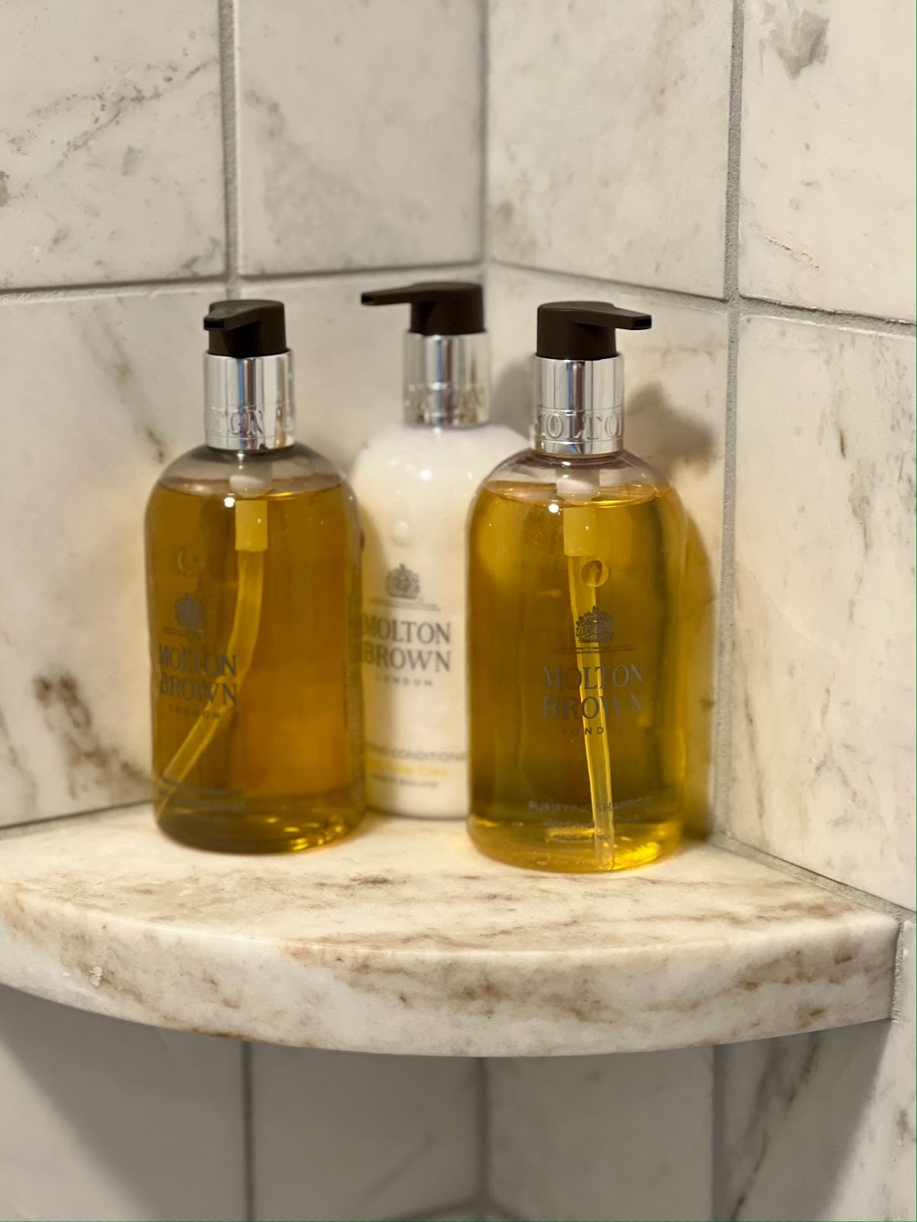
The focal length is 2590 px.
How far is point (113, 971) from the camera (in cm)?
80.9
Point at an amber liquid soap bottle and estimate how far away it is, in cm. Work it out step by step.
Location: (576, 625)
Endpoints: (576, 869), (581, 302)
Span in pixels = √((581 − 576)² + (869 − 302)²) = 567 px
True span ≈ 18.3 cm
Depth = focal length × true span ÷ span in pixels = 2590 × 18.3 ÷ 567 = 83.6 cm
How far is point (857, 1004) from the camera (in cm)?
80.7
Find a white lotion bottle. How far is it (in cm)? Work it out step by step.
Location: (425, 553)
Endpoints: (406, 813), (443, 281)
Span in pixels = √((443 − 406)² + (813 − 281)²) = 533 px
True span ≈ 18.1 cm
Depth = focal length × true span ÷ span in pixels = 2590 × 18.1 ÷ 533 = 88.0 cm
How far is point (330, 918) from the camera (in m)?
0.808
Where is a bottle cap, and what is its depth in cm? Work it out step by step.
Location: (581, 378)
Endpoints: (574, 457), (587, 302)
Span in pixels = √((587 − 574)² + (457 − 302)²) = 156 px
True span ≈ 4.9 cm
Depth = focal length × true span ÷ span in pixels = 2590 × 4.9 ÷ 156 = 81.4 cm
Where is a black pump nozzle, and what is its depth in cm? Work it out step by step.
Location: (437, 305)
Endpoints: (361, 296), (483, 311)
Span in pixels = √((483 − 361)² + (311 − 296)²) = 123 px
True span ≈ 4.1 cm
Depth = focal length × true span ÷ span in pixels = 2590 × 4.1 ÷ 123 = 86.3 cm
